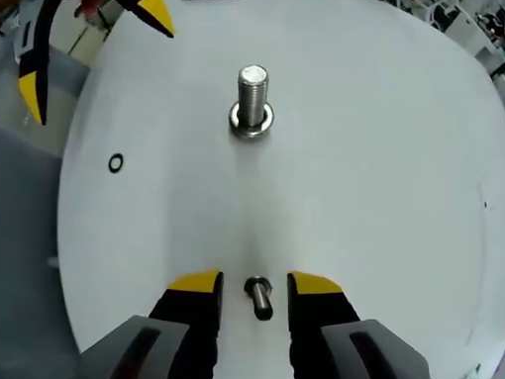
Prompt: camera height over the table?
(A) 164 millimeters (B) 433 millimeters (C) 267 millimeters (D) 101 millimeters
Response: (A)

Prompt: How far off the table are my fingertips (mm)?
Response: 28 millimeters

